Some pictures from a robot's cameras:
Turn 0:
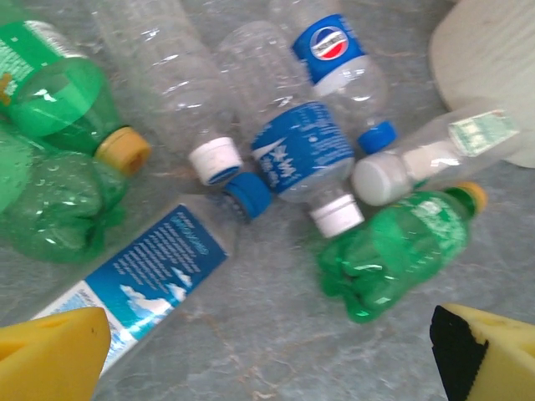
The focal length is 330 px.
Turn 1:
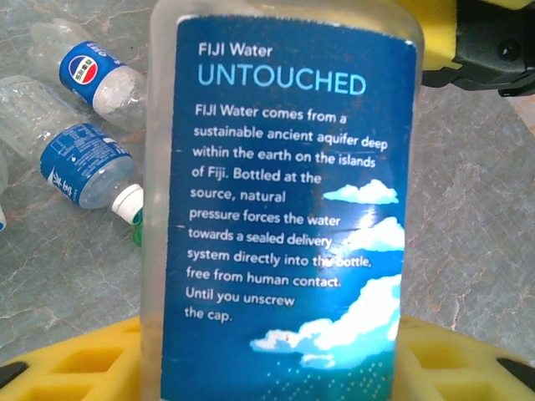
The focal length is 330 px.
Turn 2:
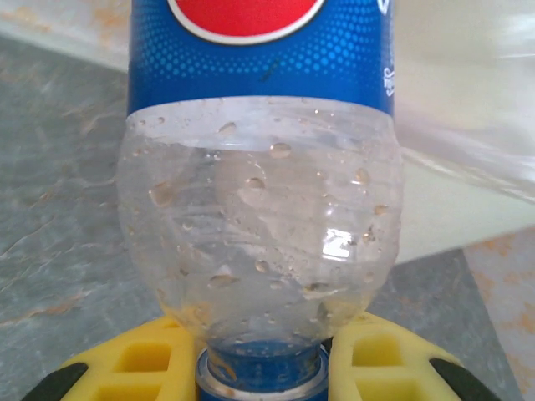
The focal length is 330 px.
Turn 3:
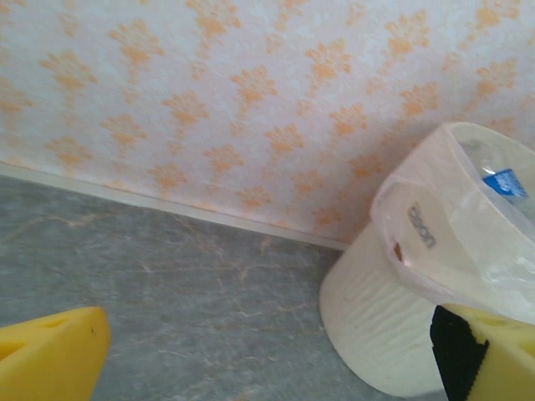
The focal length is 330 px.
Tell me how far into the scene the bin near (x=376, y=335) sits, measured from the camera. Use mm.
roughly 398 mm

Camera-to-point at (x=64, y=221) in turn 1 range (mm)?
roughly 301 mm

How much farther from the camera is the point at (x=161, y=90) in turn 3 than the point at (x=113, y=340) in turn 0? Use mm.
260 mm

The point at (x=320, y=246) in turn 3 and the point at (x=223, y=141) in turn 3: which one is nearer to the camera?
the point at (x=223, y=141) in turn 3

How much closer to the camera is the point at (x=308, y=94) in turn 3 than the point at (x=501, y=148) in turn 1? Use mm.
73 mm

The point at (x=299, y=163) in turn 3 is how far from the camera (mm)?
roughly 509 mm

